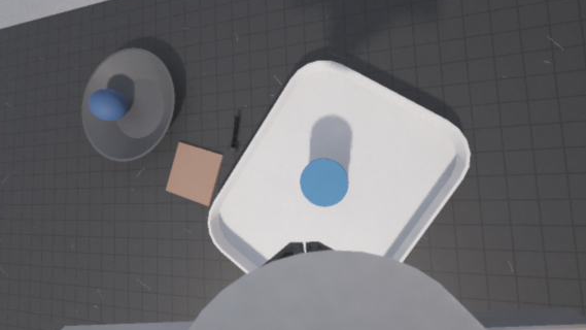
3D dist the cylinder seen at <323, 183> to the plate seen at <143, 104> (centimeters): 27
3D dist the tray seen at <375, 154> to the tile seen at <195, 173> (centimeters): 21
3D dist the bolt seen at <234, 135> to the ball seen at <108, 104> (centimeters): 16
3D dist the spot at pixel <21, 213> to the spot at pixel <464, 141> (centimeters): 60
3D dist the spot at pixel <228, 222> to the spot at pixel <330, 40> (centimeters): 24
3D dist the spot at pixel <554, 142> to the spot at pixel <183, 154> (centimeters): 38
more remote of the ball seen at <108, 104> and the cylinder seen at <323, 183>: ball
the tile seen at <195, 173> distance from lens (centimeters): 28
